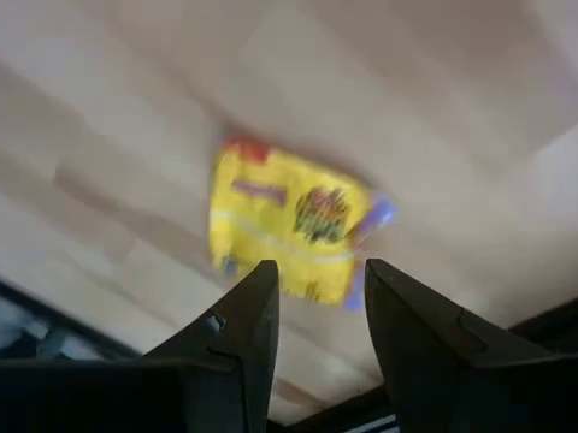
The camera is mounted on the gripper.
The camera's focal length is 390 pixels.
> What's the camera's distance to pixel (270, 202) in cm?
16.8 cm.
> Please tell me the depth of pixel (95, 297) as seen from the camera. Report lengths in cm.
24.6 cm.
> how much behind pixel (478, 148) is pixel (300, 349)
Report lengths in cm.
10.0 cm.
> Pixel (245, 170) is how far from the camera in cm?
16.2 cm.
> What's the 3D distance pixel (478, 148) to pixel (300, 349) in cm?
16.0 cm.
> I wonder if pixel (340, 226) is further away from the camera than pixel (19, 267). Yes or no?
No.
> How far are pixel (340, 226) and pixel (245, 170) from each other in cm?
4.6 cm.
